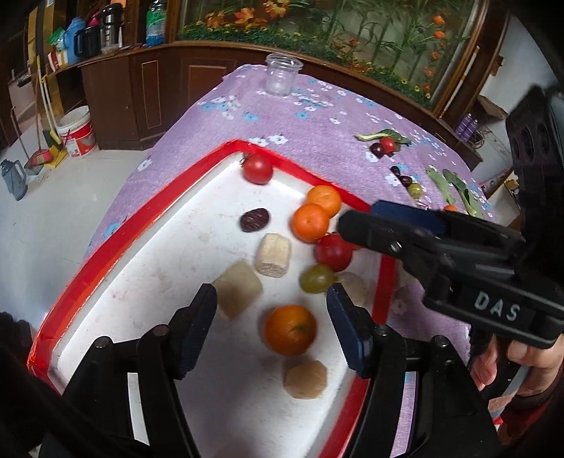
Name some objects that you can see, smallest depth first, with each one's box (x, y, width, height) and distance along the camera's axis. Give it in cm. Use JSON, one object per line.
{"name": "beige root vegetable chunk", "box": [283, 360, 44, 39], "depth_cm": 11.2}
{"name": "beige root vegetable chunk", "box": [255, 233, 36, 45], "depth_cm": 15.4}
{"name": "beige root vegetable chunk", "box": [337, 272, 31, 35], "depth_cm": 15.7}
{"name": "green grape", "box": [299, 264, 38, 30], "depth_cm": 15.8}
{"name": "dark red date", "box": [239, 208, 31, 24], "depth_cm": 18.1}
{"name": "red and white tray", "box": [28, 140, 366, 318], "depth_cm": 19.2}
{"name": "red cherry tomato", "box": [242, 154, 31, 31], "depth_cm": 21.2}
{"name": "green grape", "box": [407, 183, 16, 16], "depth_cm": 28.3}
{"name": "red cherry tomato", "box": [380, 137, 16, 17], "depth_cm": 34.3}
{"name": "clear glass jar", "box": [266, 53, 37, 43], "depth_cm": 34.6}
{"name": "green leafy vegetable", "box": [426, 167, 30, 38], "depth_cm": 34.8}
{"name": "green leafy vegetable", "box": [355, 129, 56, 15], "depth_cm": 40.2}

